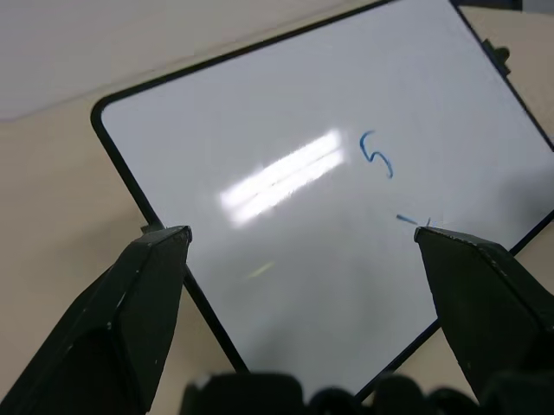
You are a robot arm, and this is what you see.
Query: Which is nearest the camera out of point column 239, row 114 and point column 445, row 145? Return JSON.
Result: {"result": "point column 239, row 114"}
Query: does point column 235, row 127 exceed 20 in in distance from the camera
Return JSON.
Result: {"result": false}
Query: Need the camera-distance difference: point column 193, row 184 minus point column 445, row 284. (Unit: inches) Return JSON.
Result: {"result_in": 3.5}
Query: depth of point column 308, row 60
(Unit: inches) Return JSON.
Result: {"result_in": 8.6}
